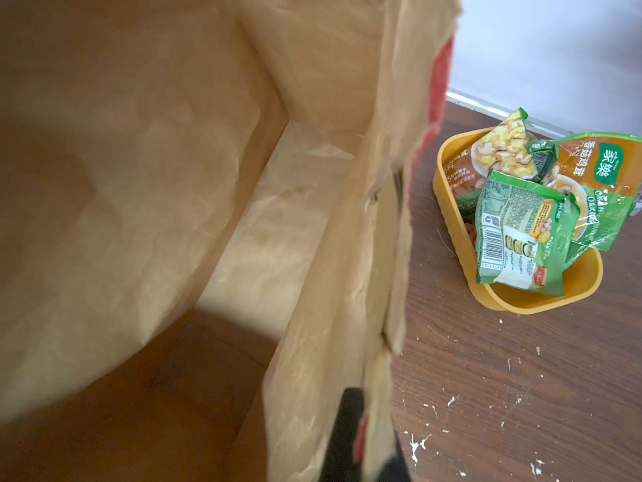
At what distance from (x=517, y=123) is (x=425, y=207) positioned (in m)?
0.17

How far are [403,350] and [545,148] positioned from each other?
319 millimetres

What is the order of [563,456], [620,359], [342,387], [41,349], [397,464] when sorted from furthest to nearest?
1. [620,359]
2. [563,456]
3. [41,349]
4. [342,387]
5. [397,464]

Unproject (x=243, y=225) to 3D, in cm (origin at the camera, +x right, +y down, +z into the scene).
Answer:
(-9.6, -1.9, 35.9)

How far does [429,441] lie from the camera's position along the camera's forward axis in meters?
0.32

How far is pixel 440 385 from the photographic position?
0.34 metres

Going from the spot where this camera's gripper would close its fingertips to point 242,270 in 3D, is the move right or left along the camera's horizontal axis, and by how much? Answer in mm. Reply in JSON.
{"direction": "left", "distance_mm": 107}

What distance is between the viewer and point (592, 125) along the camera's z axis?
1.368ft

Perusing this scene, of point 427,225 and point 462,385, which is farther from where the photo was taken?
point 427,225

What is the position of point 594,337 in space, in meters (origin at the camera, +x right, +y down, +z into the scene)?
(0.394, 0.130, 0.348)

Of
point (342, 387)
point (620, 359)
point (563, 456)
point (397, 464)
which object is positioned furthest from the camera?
point (620, 359)

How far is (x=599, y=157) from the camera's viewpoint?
29.7cm

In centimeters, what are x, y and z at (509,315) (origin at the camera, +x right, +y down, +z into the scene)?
(27.3, 10.1, 36.3)

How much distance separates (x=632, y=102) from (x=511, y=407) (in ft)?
1.52

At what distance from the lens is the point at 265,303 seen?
13.73 inches

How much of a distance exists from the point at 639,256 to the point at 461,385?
1.222 feet

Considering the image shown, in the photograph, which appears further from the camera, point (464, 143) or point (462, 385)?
point (464, 143)

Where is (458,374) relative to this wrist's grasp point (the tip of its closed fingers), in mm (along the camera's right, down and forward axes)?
(173, 115, 245)

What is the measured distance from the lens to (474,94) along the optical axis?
18.79 inches

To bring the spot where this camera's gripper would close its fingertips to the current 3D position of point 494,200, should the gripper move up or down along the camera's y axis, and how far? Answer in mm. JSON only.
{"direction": "up", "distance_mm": 97}

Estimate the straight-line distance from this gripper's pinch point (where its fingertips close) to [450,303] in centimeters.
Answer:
33.2

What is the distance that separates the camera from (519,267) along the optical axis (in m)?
0.31

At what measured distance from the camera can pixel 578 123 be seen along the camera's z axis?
1.395ft

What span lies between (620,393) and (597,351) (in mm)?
52

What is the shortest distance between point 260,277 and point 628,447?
0.51 m

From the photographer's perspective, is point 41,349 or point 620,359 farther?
point 620,359

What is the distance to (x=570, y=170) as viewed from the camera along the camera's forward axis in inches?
12.37
